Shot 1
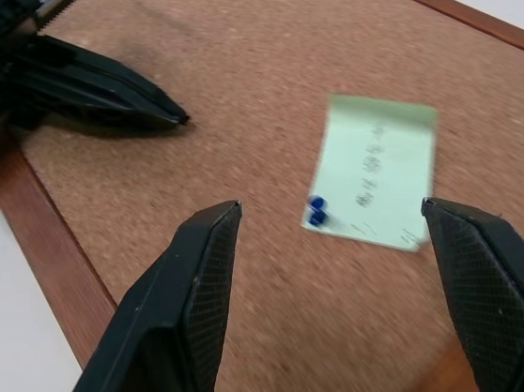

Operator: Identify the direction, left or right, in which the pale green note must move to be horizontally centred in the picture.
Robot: Left
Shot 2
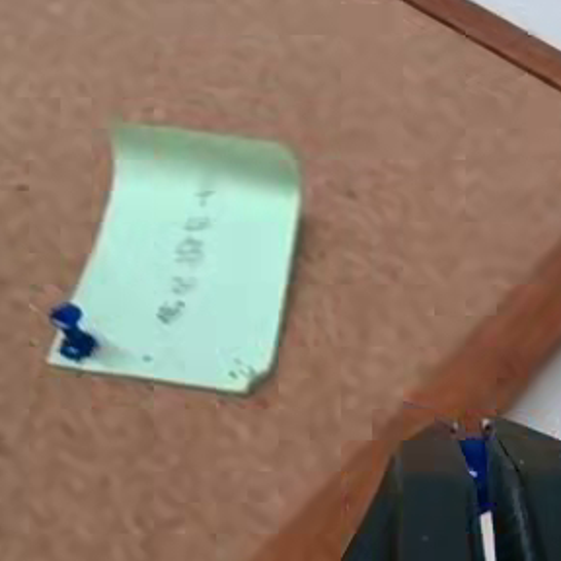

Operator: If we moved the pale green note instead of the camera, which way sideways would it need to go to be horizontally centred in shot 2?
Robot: Right
